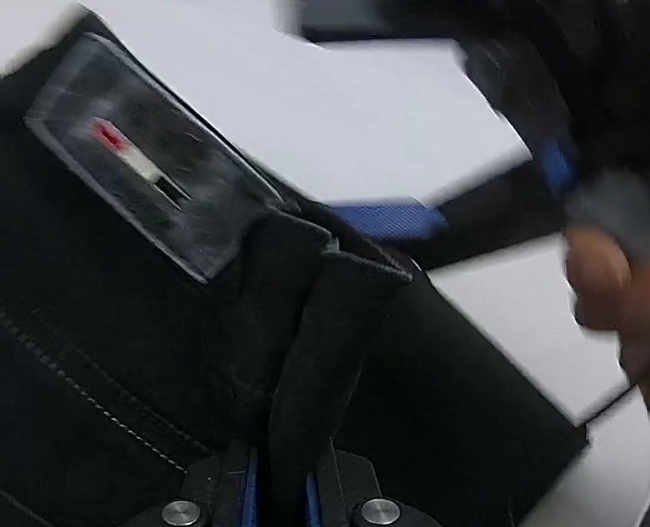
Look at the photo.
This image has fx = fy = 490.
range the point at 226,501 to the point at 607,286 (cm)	14
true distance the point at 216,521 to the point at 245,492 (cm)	1
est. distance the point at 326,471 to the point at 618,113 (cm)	14
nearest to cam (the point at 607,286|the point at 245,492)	point at 245,492
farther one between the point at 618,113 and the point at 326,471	point at 618,113
